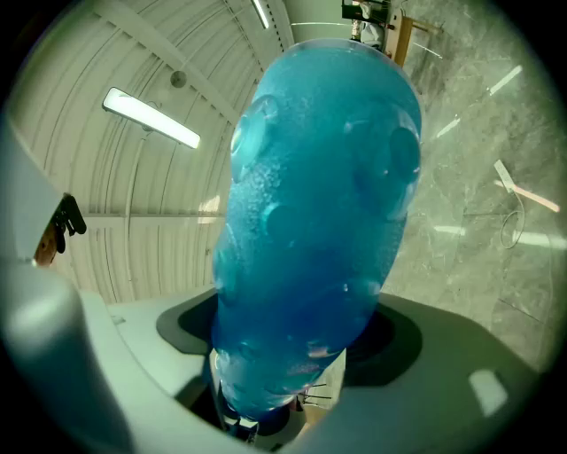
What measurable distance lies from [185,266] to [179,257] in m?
0.250

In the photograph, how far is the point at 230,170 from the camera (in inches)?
104.78

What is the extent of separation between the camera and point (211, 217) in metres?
2.272

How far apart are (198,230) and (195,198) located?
590 millimetres

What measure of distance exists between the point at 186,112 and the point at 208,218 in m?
1.693

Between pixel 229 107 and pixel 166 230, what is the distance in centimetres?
218.8

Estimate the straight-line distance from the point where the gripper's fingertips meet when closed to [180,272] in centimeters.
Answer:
262.8

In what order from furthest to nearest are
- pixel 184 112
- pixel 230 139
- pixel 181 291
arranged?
pixel 230 139 → pixel 181 291 → pixel 184 112

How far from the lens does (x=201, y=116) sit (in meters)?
1.567

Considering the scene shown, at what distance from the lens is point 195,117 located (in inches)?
58.09

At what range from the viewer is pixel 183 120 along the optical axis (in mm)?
1335

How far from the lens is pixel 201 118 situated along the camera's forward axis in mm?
1581

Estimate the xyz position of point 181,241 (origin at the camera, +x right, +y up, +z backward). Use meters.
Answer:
(-1.586, -0.300, -1.878)

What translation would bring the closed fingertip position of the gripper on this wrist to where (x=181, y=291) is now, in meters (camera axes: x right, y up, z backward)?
(-1.787, -1.186, -1.871)

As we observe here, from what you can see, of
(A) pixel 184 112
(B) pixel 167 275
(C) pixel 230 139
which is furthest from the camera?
(C) pixel 230 139

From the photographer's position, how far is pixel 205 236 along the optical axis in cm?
243.2

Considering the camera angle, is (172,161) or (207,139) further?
(207,139)

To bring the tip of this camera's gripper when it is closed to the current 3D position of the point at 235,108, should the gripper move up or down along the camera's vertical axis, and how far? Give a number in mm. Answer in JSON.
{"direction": "up", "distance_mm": 2336}

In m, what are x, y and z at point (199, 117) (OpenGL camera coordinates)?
(-1.204, 1.576, -1.543)

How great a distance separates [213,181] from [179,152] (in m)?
0.857

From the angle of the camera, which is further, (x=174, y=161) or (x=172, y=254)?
(x=172, y=254)

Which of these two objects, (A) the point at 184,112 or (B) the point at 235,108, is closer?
(A) the point at 184,112

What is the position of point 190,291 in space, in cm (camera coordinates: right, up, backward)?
(-176.1, -134.9, -222.2)

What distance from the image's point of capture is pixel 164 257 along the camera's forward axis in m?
1.606

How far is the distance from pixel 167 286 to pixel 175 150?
2.068m

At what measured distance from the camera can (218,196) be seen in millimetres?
2517
